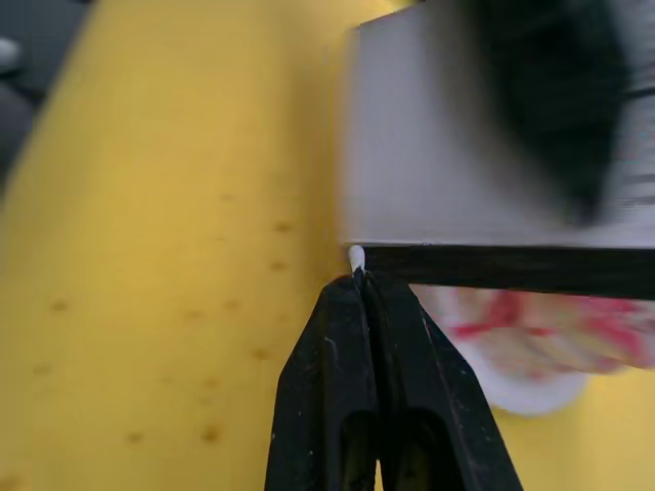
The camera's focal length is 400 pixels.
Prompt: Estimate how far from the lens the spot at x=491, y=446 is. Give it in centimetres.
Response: 5.6 centimetres

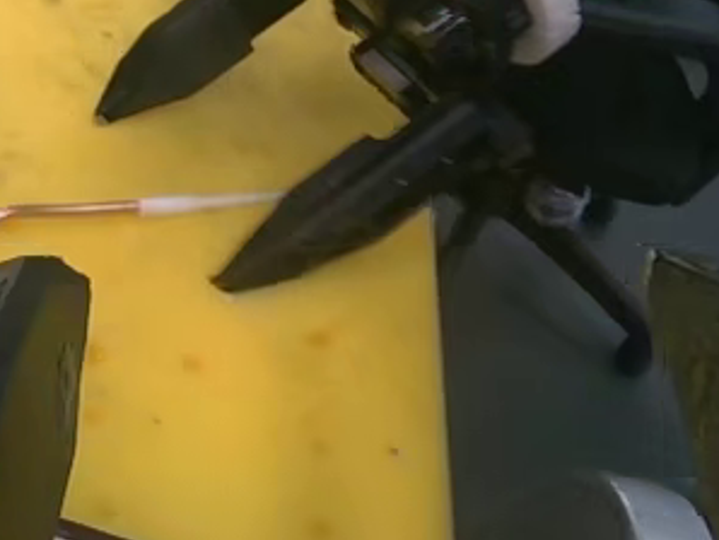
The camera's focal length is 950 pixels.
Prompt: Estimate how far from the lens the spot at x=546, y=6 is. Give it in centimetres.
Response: 21.5 centimetres

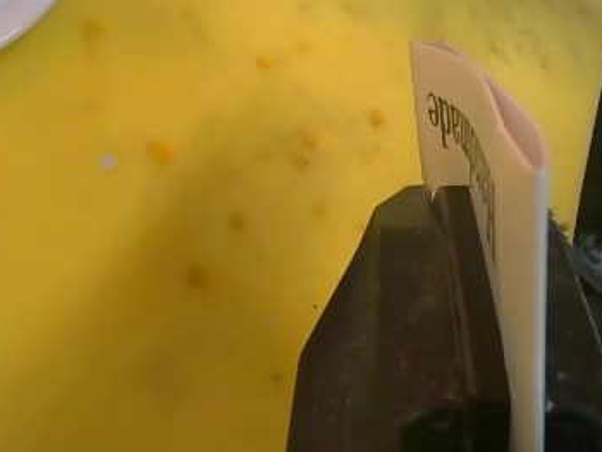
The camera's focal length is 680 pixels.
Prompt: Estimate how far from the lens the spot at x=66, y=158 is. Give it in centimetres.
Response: 14.0 centimetres

